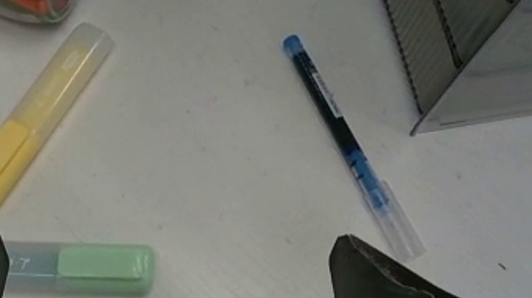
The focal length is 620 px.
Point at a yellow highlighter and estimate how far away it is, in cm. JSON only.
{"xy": [38, 115], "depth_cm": 32.4}
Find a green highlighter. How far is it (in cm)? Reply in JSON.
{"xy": [76, 264], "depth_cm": 29.3}
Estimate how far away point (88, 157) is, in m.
0.329
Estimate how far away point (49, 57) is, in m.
0.351
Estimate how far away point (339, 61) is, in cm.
35.5
